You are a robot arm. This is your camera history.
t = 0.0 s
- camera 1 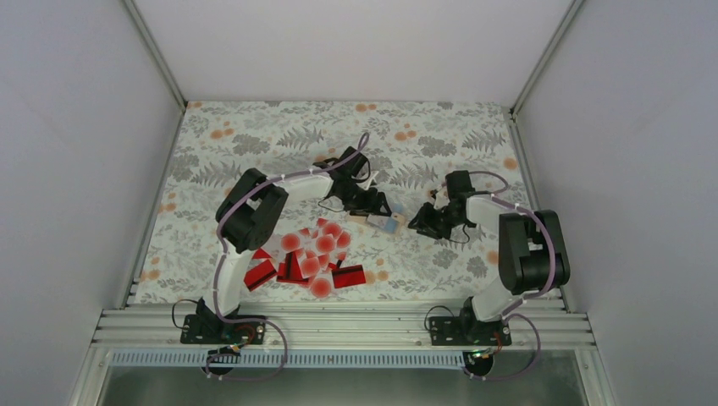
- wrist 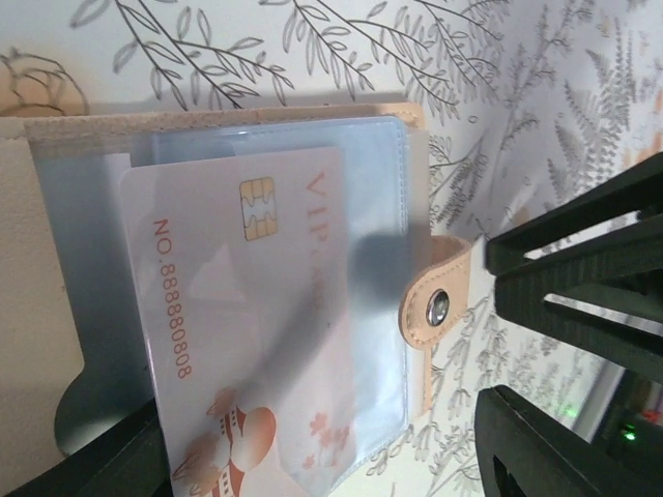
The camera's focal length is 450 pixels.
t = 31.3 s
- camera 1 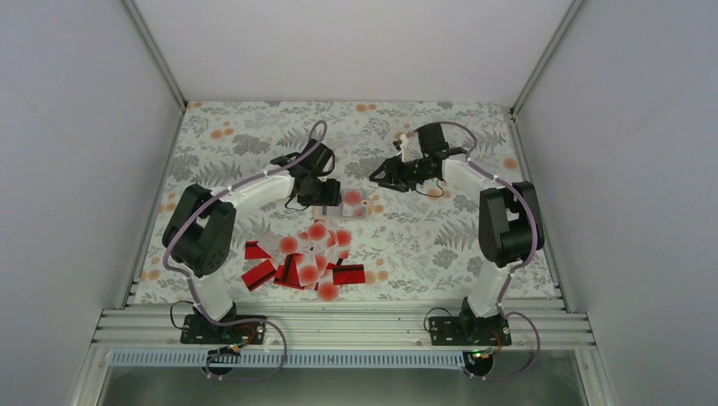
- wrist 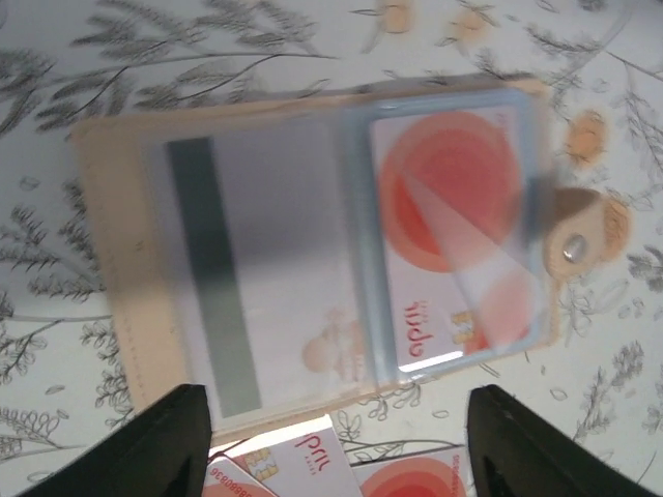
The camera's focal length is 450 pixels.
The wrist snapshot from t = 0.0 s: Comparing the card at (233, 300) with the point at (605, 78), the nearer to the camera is the card at (233, 300).
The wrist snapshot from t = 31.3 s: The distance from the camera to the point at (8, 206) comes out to 12.3cm.
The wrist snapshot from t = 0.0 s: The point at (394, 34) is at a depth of 12.6cm.
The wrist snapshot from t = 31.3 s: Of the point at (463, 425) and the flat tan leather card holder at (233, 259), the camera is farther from the point at (463, 425).
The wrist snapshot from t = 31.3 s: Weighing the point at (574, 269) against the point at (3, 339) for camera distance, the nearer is the point at (3, 339).
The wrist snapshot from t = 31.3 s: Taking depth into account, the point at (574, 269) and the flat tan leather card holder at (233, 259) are 11.4cm apart.
